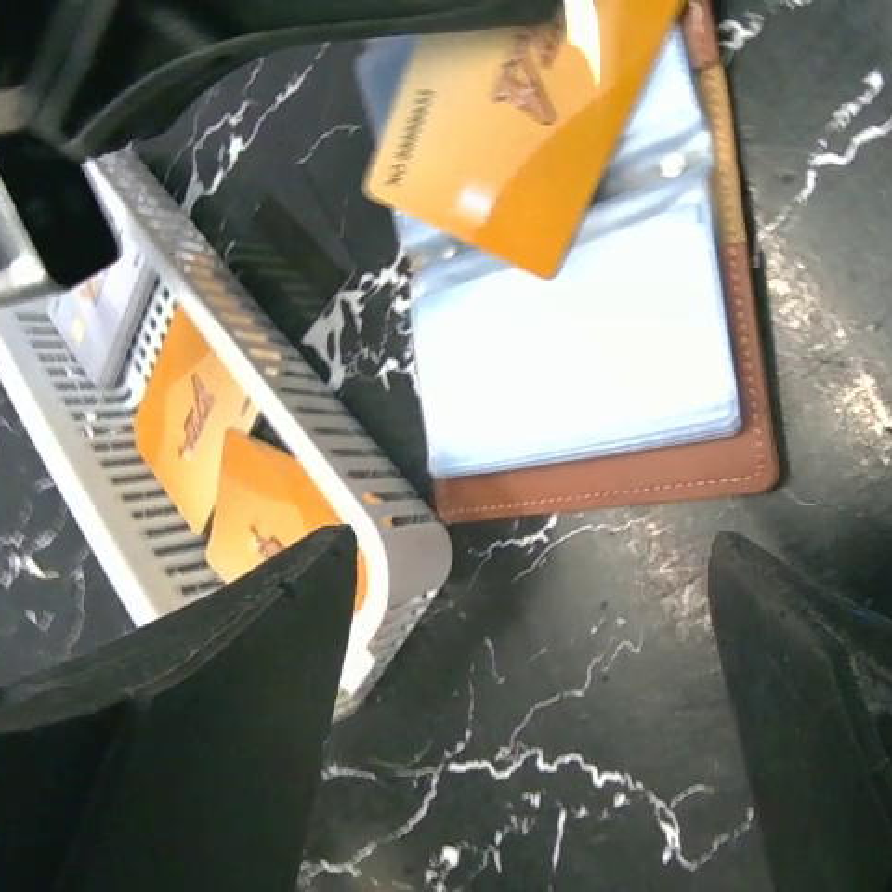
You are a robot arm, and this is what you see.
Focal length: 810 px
Suppose a sheet of paper hides the photo's right half. Would most of the white basket seen at column 77, row 417 be hidden?
Answer: no
If you were aiming the camera, would you swing it right or left to put the white basket seen at column 77, row 417 dead centre?
Answer: left
